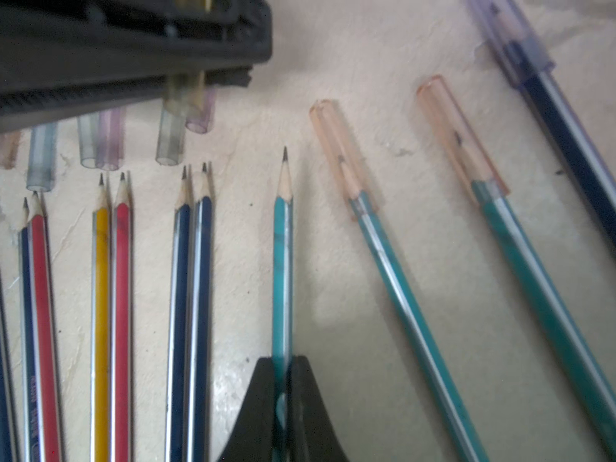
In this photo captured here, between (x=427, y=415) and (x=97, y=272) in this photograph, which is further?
(x=97, y=272)

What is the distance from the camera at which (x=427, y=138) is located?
106 millimetres

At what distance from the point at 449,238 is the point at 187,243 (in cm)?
10.6

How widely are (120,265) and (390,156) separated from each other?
0.13m

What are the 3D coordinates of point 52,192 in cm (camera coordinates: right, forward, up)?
(-14.7, 13.4, 2.1)

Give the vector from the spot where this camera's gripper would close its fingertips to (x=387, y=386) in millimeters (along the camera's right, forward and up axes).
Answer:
(37, 1, -1)

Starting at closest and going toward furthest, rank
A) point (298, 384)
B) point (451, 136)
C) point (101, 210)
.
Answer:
point (298, 384), point (451, 136), point (101, 210)

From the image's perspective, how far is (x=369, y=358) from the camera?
0.323 ft

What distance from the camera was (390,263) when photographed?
3.91 inches

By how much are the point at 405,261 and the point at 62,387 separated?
0.556ft

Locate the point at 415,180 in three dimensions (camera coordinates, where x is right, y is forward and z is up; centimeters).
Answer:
(4.1, 10.5, 1.8)

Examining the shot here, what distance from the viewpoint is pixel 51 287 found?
0.410ft

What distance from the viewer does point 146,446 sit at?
10.5cm

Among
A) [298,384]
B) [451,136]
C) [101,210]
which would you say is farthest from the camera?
[101,210]

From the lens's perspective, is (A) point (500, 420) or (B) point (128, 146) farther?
(B) point (128, 146)

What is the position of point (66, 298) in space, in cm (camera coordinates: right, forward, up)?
(-12.6, 12.3, -3.3)

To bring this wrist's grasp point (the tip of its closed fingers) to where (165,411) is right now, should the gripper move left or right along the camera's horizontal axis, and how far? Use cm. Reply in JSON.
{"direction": "left", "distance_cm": 4.8}

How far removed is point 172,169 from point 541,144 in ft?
0.50

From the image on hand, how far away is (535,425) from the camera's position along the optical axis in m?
0.09

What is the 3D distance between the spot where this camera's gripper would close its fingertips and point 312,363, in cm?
1.3

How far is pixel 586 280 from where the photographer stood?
3.66 inches

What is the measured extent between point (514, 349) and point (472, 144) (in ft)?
0.21

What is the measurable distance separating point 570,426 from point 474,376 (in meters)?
0.03

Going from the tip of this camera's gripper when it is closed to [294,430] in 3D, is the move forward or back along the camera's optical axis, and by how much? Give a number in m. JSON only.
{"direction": "back", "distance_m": 0.026}

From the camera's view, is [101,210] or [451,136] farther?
[101,210]

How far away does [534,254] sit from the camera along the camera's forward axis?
9.0cm

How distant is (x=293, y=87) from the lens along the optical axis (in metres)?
0.12
